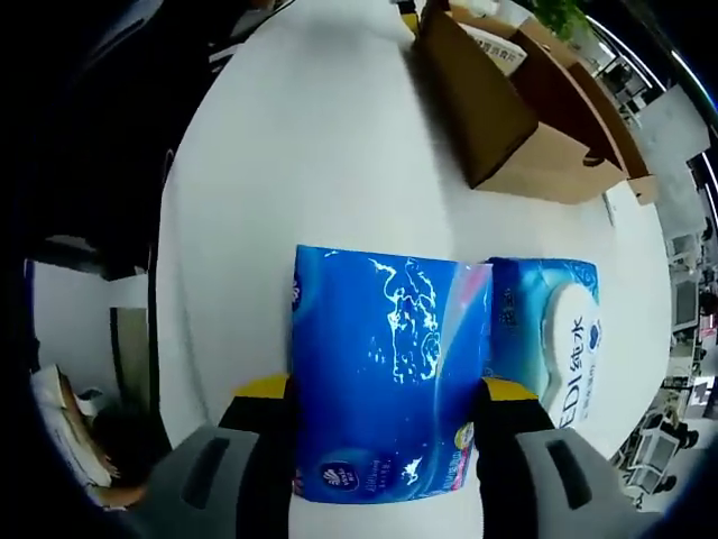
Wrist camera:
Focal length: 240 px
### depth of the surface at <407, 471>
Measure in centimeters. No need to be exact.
Close to 8 cm.

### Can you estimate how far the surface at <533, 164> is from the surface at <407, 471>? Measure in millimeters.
Just about 206 mm.

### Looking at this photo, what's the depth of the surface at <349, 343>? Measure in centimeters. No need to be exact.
The surface at <349, 343> sits about 9 cm away.

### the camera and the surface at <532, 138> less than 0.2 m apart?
Yes.

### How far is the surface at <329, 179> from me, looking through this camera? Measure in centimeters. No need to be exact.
Close to 16 cm.

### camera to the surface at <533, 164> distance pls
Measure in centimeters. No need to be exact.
About 13 cm from the camera.

